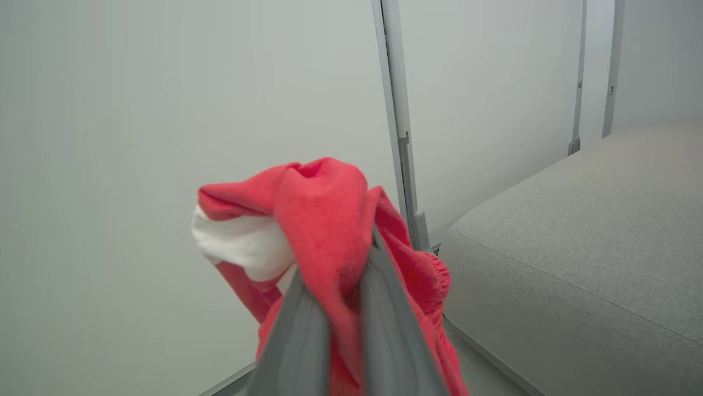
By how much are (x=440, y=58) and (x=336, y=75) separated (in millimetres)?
344

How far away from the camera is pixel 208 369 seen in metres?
0.626

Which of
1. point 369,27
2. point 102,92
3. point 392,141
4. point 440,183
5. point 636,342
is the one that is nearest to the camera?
point 636,342

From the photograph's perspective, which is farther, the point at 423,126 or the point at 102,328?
the point at 423,126

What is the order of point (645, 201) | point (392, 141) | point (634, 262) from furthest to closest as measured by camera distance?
point (392, 141) > point (645, 201) > point (634, 262)

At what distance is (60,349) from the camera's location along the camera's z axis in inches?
18.20

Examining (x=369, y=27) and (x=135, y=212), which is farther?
(x=369, y=27)

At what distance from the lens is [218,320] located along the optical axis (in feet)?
2.009

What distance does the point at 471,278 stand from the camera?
1.732 feet

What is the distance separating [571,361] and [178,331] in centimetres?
72.7

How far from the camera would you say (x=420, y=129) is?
0.796 meters

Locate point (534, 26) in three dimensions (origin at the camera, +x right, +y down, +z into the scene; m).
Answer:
(0.672, -0.597, 0.962)

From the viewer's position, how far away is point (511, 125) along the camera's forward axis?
1035 mm

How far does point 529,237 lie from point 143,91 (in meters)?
0.719

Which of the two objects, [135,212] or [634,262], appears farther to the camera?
[135,212]

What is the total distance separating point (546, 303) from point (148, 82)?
29.11 inches

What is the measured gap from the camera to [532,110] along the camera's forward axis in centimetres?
108.7

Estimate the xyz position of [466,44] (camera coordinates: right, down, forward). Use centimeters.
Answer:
(34.5, -43.8, 80.5)

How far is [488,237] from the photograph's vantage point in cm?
52.1

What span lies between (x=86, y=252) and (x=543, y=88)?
4.953 ft

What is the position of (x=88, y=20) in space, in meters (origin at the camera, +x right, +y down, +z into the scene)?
(-0.406, -0.259, 0.388)

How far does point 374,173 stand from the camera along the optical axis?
742 mm

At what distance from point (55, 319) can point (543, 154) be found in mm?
1669
